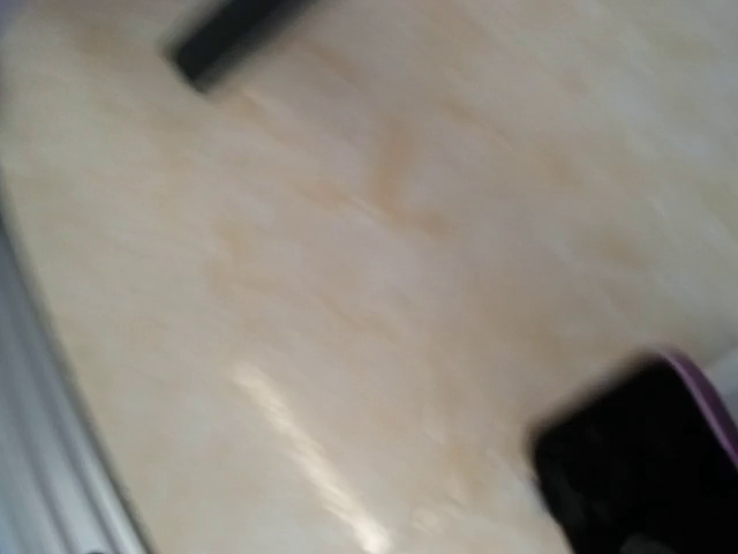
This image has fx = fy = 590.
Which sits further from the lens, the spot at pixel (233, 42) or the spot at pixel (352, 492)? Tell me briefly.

The spot at pixel (233, 42), it's more distant.

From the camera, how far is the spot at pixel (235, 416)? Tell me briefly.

10.6 inches or so.

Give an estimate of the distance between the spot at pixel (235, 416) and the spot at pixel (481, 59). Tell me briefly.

8.3 inches or so.

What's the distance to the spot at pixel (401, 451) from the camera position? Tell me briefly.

Its depth is about 9.1 inches.

